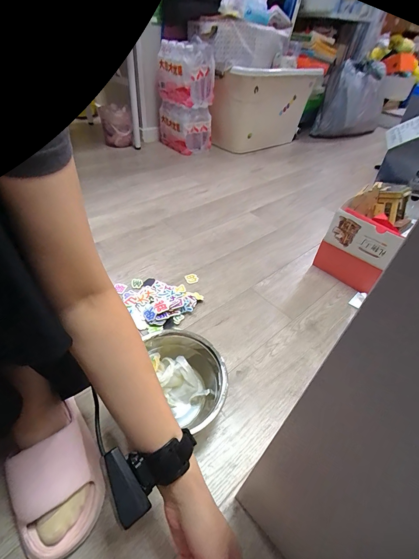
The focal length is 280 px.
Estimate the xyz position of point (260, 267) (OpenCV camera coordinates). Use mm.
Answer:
(155, -35, 838)

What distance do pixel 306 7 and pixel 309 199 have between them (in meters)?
1.072

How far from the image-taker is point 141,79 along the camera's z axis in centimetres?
143.4

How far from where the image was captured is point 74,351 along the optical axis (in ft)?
0.979

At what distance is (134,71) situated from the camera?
1.331 metres

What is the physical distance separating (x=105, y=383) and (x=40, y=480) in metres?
0.211

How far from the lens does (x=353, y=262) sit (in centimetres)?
76.7

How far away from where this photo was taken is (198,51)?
1.293 m

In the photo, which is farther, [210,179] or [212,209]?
[210,179]

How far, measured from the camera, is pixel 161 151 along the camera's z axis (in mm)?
1585

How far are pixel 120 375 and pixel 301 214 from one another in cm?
106.7

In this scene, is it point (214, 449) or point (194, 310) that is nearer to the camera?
point (214, 449)

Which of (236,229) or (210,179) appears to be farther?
(210,179)

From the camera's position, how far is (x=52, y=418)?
0.422 metres

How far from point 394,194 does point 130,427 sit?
816mm

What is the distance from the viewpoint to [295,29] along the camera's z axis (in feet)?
4.923

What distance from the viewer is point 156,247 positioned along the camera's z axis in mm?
882

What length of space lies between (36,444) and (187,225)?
756 millimetres

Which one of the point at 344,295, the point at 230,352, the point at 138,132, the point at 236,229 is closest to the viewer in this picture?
the point at 230,352

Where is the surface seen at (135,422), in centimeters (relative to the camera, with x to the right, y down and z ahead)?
(-7.8, 15.0, 29.3)

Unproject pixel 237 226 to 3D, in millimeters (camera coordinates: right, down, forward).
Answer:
(102, -194, 1023)

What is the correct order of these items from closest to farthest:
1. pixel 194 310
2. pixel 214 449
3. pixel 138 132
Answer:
pixel 214 449
pixel 194 310
pixel 138 132

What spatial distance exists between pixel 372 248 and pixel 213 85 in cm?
120.3
